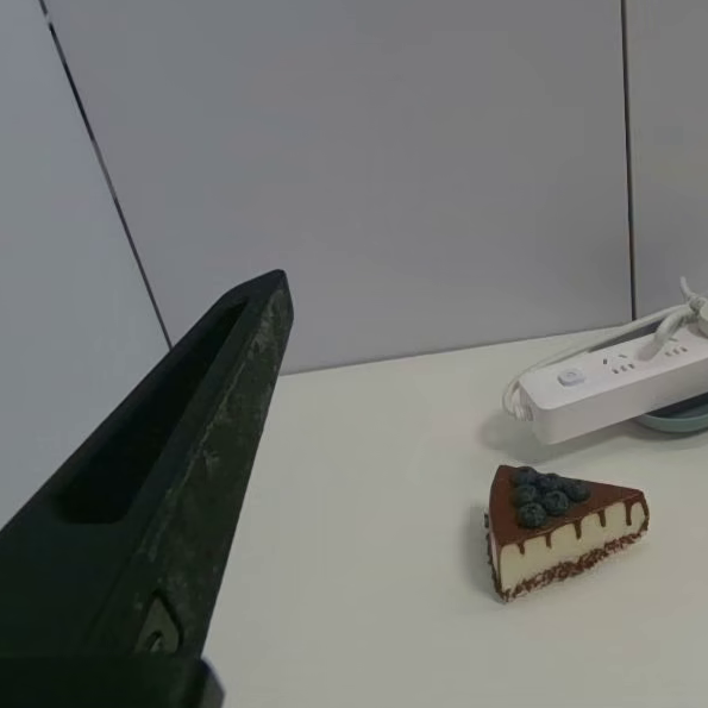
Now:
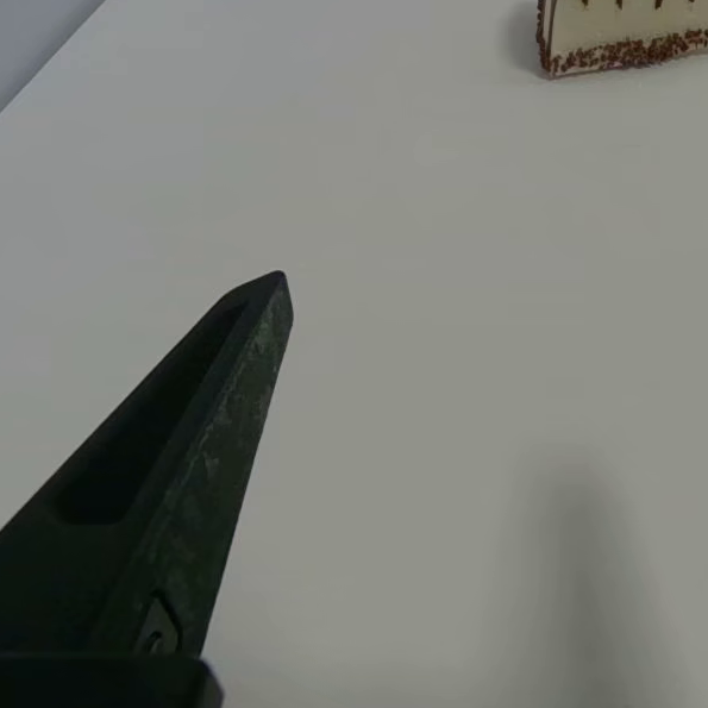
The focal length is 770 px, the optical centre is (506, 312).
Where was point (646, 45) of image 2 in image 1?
[575, 562]
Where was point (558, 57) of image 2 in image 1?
[508, 589]
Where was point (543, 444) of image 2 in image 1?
out of view
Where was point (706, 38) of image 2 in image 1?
[620, 543]
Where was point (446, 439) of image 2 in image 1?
out of view
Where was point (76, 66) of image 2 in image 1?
hidden
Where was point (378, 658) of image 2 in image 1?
out of view
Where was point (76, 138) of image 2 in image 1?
out of view
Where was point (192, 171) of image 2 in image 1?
out of view
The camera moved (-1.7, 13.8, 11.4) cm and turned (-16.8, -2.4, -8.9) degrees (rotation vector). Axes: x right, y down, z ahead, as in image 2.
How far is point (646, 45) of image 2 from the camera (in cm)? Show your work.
In image 1: (575, 562)
Lens distortion: small
With the camera's turn undone = (575, 562) rotated by (16.8, 2.4, 8.9) degrees = (583, 339)
Shift in y = 339 − 45 = 294 px
Pixels from centre = 339 − 312 = 27 px
Depth = (focal length × move down − pixels from centre × move ahead) / shift = (770 × 13.8 − 27 × 11.4) / 294 = (10626 − 307.8) / 294 = 10318.2 / 294 = 35.1 cm
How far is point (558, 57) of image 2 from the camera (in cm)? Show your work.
In image 1: (508, 589)
Lens distortion: small
With the camera's turn undone = (508, 589) rotated by (16.8, 2.4, 8.9) degrees = (516, 353)
Shift in y = 353 − 57 = 296 px
Pixels from centre = 353 − 312 = 41 px
Depth = (focal length × move down − pixels from centre × move ahead) / shift = (770 × 13.8 − 41 × 11.4) / 296 = (10626 − 467.4) / 296 = 10158.6 / 296 = 34.3 cm
